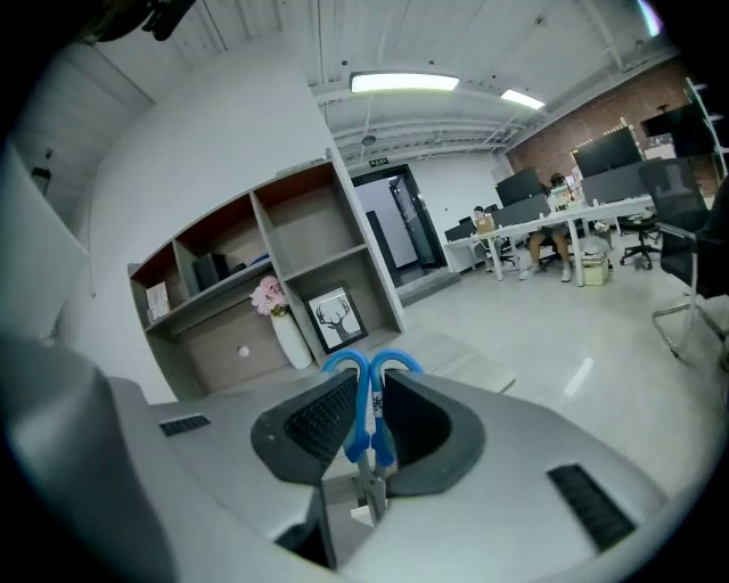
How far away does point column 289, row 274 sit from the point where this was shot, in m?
0.431 m.
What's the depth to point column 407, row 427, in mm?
78 mm.
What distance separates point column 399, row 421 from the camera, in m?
0.084 m.
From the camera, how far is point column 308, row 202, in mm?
548 mm.
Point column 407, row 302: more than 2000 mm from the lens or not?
Yep.
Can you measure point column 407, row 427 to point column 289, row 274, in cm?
43.7 cm.
